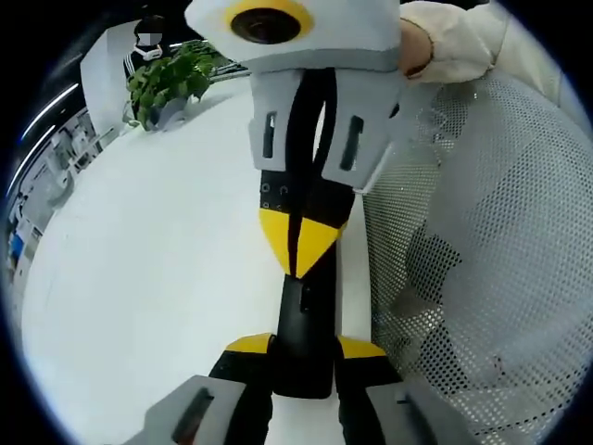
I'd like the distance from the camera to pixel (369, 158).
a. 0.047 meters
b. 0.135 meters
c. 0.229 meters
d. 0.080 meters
d. 0.080 meters
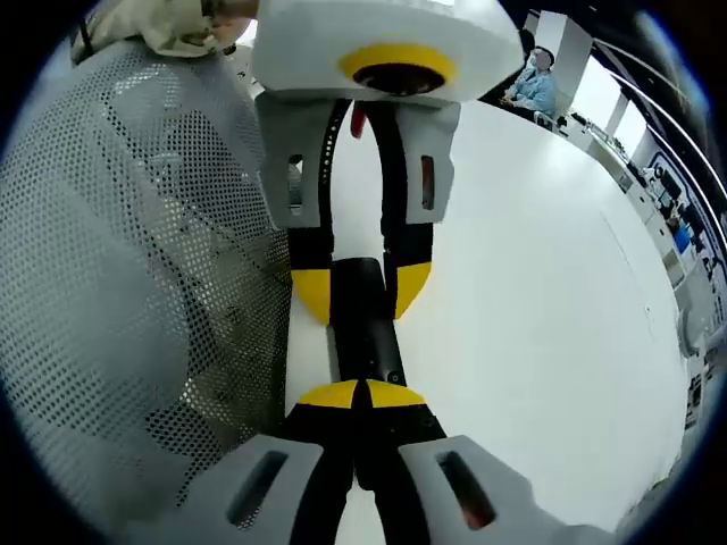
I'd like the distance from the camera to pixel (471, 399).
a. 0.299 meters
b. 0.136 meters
b. 0.136 meters
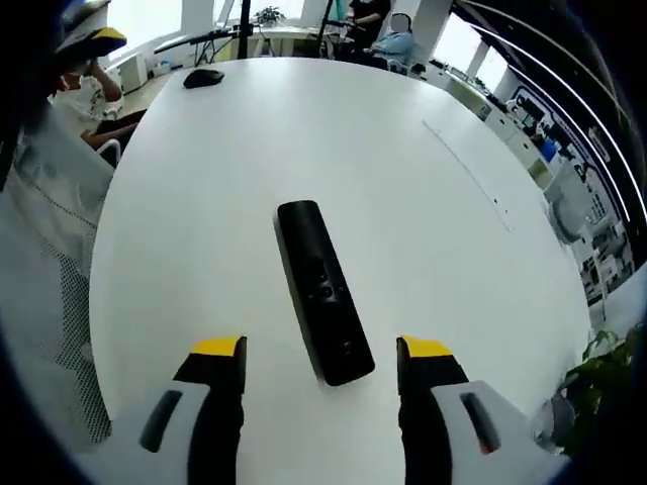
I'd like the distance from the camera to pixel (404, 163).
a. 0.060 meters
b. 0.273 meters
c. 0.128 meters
b. 0.273 meters
